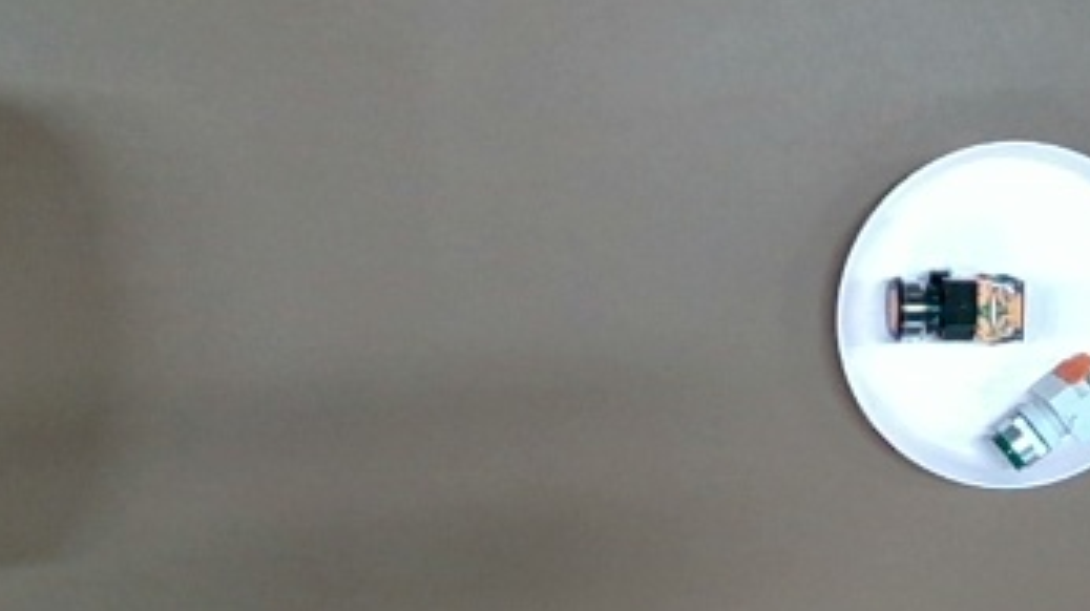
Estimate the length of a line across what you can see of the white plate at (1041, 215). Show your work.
True span ~ 18.2 cm
Edges: (1011, 143), (1011, 486)
Span in the image = 486 - 143 = 343 px
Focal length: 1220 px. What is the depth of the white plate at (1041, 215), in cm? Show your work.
Depth = focal length * true span / span in the image = 1220 * 18.2 / 343 = 64.7 cm
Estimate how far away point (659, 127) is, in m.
0.647
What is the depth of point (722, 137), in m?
0.648
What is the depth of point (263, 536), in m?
0.667
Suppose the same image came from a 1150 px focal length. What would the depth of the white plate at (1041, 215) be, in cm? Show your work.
Depth = focal length * true span / span in the image = 1150 * 18.2 / 343 = 61.0 cm
